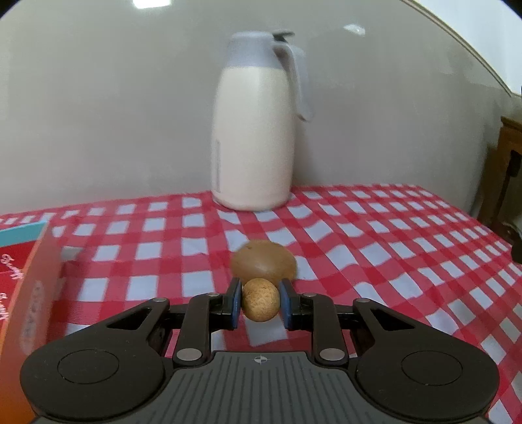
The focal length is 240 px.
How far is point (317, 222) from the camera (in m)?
0.327
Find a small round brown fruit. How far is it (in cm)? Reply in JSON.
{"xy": [260, 304], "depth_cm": 12.1}
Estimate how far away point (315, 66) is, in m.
0.391
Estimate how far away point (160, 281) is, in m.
0.218
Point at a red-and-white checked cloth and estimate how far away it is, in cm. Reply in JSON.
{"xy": [394, 245], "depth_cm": 29.5}
